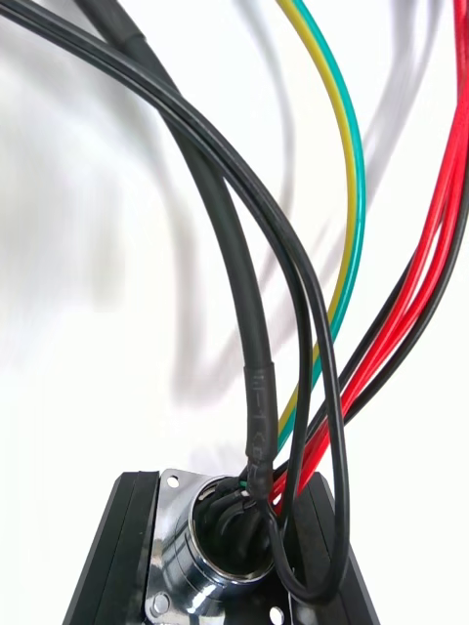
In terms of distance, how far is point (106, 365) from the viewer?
0.125 metres

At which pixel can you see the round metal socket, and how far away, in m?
(195, 566), 0.079 m

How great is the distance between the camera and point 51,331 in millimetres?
118

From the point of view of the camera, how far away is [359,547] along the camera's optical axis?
0.175m

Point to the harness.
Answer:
(337, 294)

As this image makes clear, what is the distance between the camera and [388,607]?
20.2cm

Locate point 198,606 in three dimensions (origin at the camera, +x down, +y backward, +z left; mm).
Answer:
(59, -76, 6)

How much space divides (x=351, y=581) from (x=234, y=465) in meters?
0.078

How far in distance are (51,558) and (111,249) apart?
0.458 feet

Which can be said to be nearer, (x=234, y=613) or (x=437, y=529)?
(x=234, y=613)

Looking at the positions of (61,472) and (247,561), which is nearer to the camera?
(247,561)

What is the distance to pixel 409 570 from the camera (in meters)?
0.188

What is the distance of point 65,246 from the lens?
0.109 m

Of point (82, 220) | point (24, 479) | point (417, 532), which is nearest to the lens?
point (82, 220)

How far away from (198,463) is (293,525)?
67 millimetres

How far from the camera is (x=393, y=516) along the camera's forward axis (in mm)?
168

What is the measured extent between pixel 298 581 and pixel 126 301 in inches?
3.30

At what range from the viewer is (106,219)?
10.7 centimetres

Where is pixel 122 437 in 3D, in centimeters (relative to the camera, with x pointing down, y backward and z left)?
(4.5, -13.8, 3.9)
